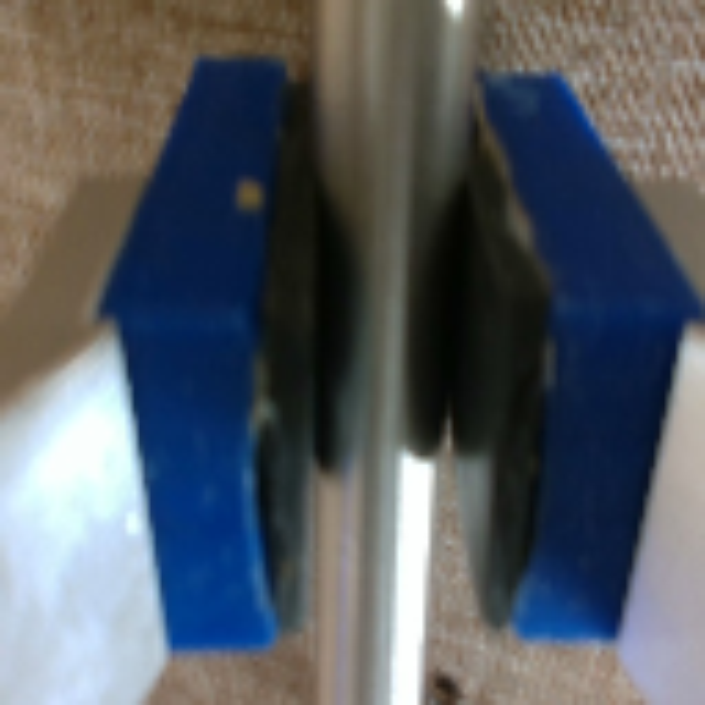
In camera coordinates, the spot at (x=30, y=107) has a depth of twenty-four centimetres.
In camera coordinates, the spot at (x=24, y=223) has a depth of twenty-six centimetres.
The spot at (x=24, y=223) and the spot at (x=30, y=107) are four centimetres apart.
